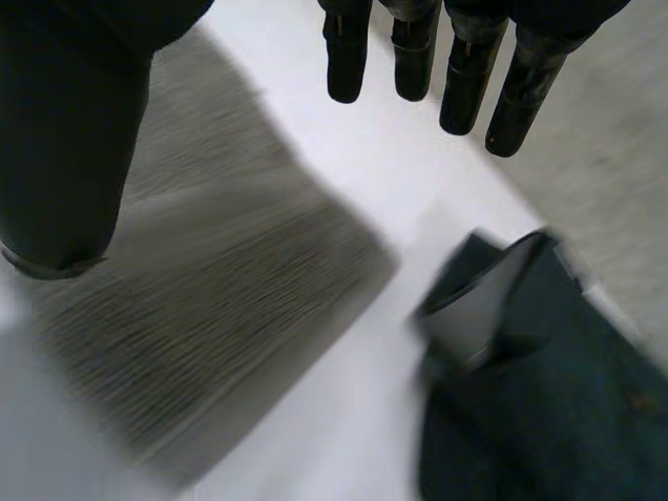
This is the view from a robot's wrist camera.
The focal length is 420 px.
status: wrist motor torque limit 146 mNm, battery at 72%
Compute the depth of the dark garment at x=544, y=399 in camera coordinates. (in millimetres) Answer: In camera coordinates, the dark garment at x=544, y=399 has a depth of 180 mm.
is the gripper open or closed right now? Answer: it's open, with a wide gap between the thumb and the fingers.
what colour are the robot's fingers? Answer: the robot's fingers are black.
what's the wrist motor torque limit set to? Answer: the wrist motor torque limit is 146 mNm.
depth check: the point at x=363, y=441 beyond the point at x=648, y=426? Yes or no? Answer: no
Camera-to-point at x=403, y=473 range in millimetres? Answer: The depth of the point at x=403, y=473 is 208 mm.
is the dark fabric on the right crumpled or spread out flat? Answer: crumpled
